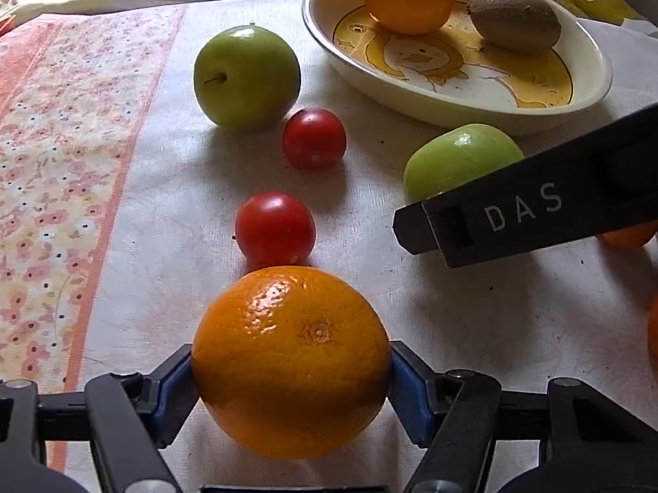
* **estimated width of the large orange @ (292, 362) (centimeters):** 5.1
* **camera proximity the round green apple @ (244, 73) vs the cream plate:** round green apple
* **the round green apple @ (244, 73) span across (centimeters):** 5.2
